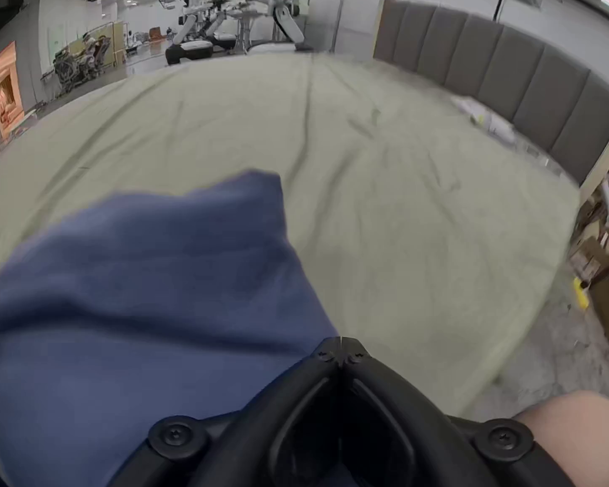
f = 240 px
Input: Determine whether pixel (221,353) is positioned at a distance of less than 20 centimetres from the camera.
A. No
B. Yes
Output: B
Input: Determine whether pixel (372,31) is positioned at a distance of less than 100 centimetres from the camera.
A. No
B. Yes
Output: A
Input: Determine whether pixel (295,132) is positioned at a distance of less than 19 centimetres from the camera.
A. No
B. Yes
Output: A
